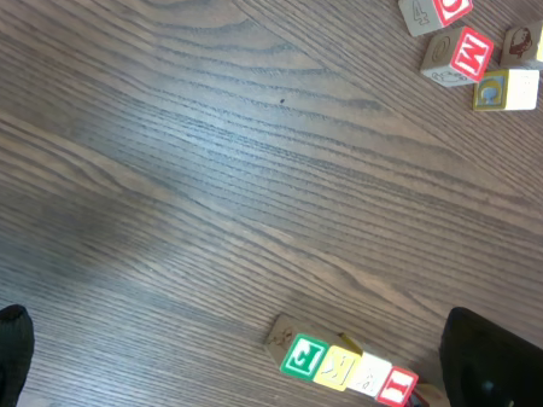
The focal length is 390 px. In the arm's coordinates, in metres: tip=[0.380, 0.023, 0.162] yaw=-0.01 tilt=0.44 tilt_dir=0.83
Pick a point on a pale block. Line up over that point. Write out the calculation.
Pale block: pixel (456, 58)
Going straight down, the gripper lands at: (153, 209)
Error right in the image ≈ 0.208 m
Error up in the image ≈ 0.103 m
Image right, in the arm's axes = (cos(yaw), sin(yaw)) = (cos(-0.01), sin(-0.01)) = (1.000, -0.010)
Image up, in the arm's axes = (-sin(yaw), cos(yaw)) = (0.010, 1.000)
Move = error right · image right + error up · image up = 0.208 · (1.000, -0.010) + 0.103 · (0.010, 1.000) = (0.209, 0.101) m
Goal = tip + move = (0.380, 0.023) + (0.209, 0.101) = (0.589, 0.124) m
Length of the move = √(0.209² + 0.101²) = 0.232 m
Lined up before moving (within 0.02 m)? 0.232 ≥ 0.02, so no
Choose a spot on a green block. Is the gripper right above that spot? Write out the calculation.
Green block: pixel (307, 353)
Going straight down, the gripper lands at: (153, 209)
Error right in the image ≈ 0.100 m
Error up in the image ≈ -0.101 m
Image right, in the arm's axes = (cos(yaw), sin(yaw)) = (cos(-0.01), sin(-0.01)) = (1.000, -0.010)
Image up, in the arm's axes = (-sin(yaw), cos(yaw)) = (0.010, 1.000)
Move = error right · image right + error up · image up = 0.100 · (1.000, -0.010) + (-0.101) · (0.010, 1.000) = (0.099, -0.102) m
Goal = tip + move = (0.380, 0.023) + (0.099, -0.102) = (0.479, -0.079) m
Length of the move = √(0.099² + (-0.102)²) = 0.142 m
Lined up (within 0.02 m)? 0.142 ≥ 0.02, so no
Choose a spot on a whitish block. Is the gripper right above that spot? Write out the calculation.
Whitish block: pixel (537, 42)
Going straight down, the gripper lands at: (153, 209)
Error right in the image ≈ 0.287 m
Error up in the image ≈ 0.120 m
Image right, in the arm's axes = (cos(yaw), sin(yaw)) = (cos(-0.01), sin(-0.01)) = (1.000, -0.010)
Image up, in the arm's axes = (-sin(yaw), cos(yaw)) = (0.010, 1.000)
Move = error right · image right + error up · image up = 0.287 · (1.000, -0.010) + 0.120 · (0.010, 1.000) = (0.288, 0.117) m
Goal = tip + move = (0.380, 0.023) + (0.288, 0.117) = (0.668, 0.140) m
Length of the move = √(0.288² + 0.117²) = 0.311 m
Lined up (within 0.02 m)? 0.311 ≥ 0.02, so no
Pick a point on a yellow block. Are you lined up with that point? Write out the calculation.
Yellow block: pixel (342, 360)
Going straight down, the gripper lands at: (153, 209)
Error right in the image ≈ 0.128 m
Error up in the image ≈ -0.112 m
Image right, in the arm's axes = (cos(yaw), sin(yaw)) = (cos(-0.01), sin(-0.01)) = (1.000, -0.010)
Image up, in the arm's axes = (-sin(yaw), cos(yaw)) = (0.010, 1.000)
Move = error right · image right + error up · image up = 0.128 · (1.000, -0.010) + (-0.112) · (0.010, 1.000) = (0.127, -0.113) m
Goal = tip + move = (0.380, 0.023) + (0.127, -0.113) = (0.507, -0.090) m
Length of the move = √(0.127² + (-0.113)²) = 0.170 m
Lined up (within 0.02 m)? 0.170 ≥ 0.02, so no
